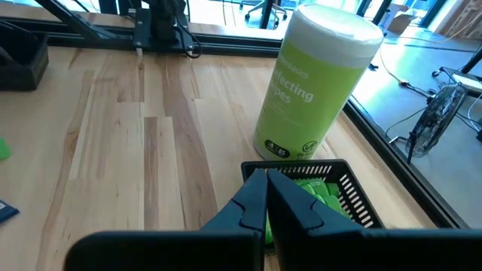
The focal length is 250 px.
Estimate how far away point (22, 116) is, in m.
0.349
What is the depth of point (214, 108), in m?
0.450
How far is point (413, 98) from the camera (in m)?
2.520
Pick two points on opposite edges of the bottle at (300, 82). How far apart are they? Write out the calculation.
Physical size ~ 9.4 cm
Endpoints: (273, 71), (344, 101)
Size in the image = sqrt((344 - 273)**2 + (101 - 71)**2) = 77 px
